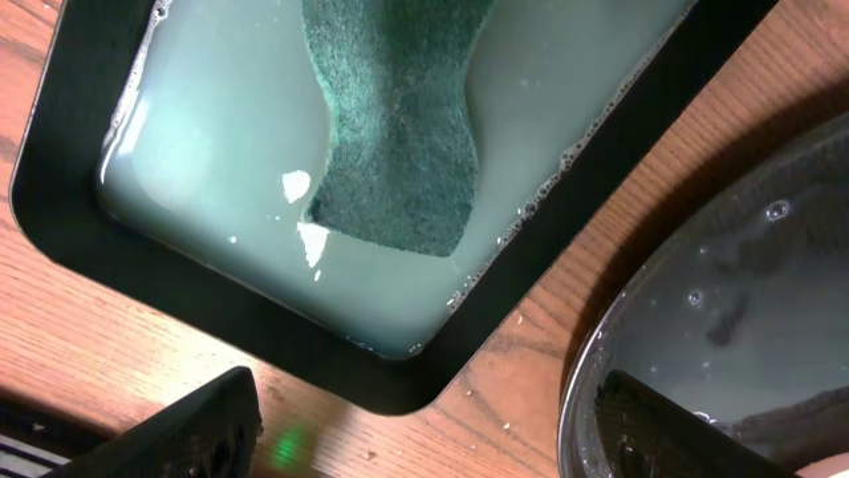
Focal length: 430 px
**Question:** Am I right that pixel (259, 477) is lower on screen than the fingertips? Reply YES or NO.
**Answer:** YES.

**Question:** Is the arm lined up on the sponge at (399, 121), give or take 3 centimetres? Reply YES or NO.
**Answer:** NO

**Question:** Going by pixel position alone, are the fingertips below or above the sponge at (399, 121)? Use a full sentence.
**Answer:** The fingertips appear below the sponge at (399, 121) in the image.

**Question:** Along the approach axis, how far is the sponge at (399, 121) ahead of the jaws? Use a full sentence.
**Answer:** Moving straight along its axis, the tool tip reaches the level of the sponge at (399, 121) after 9.7 centimetres.

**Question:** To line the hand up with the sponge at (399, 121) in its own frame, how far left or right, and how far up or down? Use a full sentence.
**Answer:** It's 1.0 centimetres to the left and 4.0 centimetres up in the gripper's frame.

